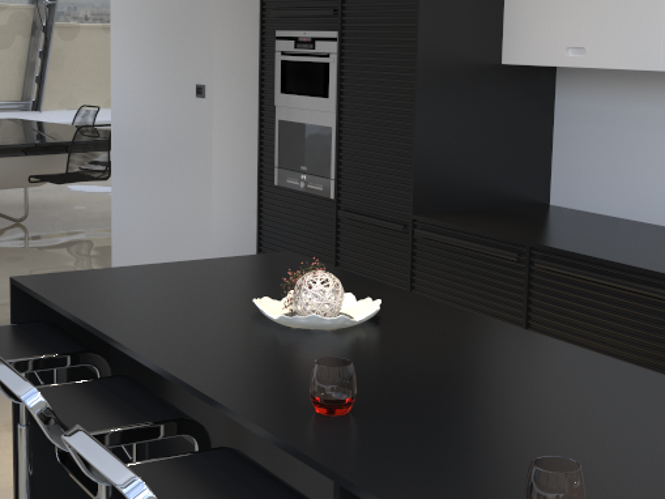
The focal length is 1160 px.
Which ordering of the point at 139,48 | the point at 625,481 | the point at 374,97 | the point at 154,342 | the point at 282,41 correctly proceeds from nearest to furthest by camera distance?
the point at 625,481 < the point at 154,342 < the point at 374,97 < the point at 282,41 < the point at 139,48

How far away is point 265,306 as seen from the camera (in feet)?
10.6

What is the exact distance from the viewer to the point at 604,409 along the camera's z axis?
245 centimetres

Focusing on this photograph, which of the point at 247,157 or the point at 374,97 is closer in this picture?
the point at 374,97

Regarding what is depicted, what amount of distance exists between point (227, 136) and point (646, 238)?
2.43 metres

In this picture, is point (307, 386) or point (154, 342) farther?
point (154, 342)

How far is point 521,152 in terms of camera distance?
540 cm

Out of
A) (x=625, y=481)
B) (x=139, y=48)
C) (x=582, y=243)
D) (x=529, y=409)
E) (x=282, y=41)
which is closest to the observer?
(x=625, y=481)

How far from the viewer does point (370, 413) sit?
7.85 feet

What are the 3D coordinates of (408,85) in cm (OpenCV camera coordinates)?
(33, -72, 509)

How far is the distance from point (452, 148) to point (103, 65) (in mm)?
9319

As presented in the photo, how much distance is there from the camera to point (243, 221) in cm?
629

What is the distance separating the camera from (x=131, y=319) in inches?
123

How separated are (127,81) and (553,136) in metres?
2.84

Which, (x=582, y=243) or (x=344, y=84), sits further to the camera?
(x=344, y=84)

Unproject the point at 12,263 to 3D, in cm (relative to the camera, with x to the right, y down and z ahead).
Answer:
(-226, 10, 818)

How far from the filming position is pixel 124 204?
726cm

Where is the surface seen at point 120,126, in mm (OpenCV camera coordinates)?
(-1325, -773, 7222)

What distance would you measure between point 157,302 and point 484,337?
3.12 ft

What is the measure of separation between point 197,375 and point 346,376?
43cm

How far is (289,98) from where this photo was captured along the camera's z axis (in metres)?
5.93

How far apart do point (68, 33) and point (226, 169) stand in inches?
304

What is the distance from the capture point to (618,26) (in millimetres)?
4635
